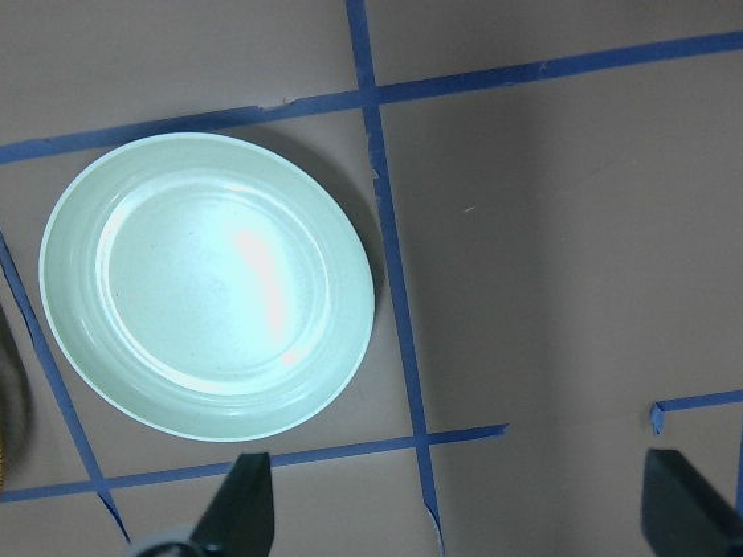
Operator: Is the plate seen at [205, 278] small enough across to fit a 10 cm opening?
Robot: Nope
